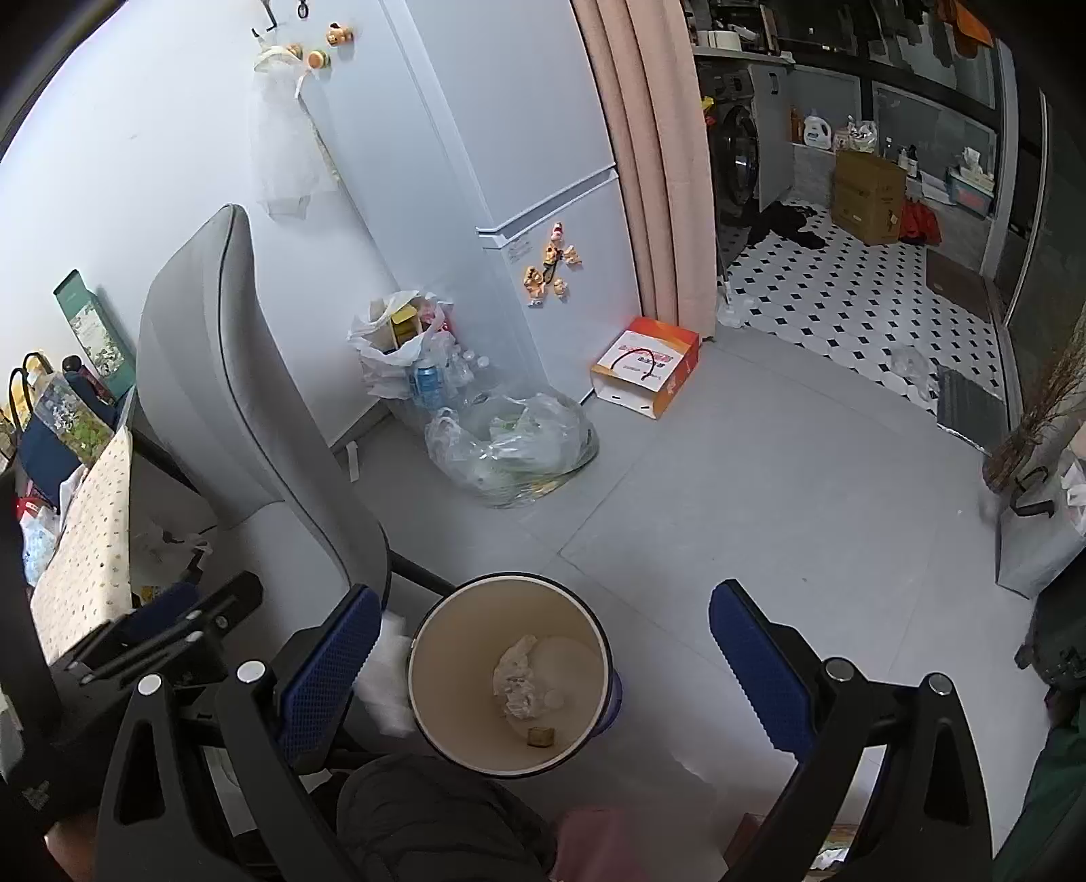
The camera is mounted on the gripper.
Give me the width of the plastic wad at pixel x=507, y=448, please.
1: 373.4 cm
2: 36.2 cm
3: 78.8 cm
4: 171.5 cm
2
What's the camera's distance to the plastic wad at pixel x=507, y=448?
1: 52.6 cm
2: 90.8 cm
2
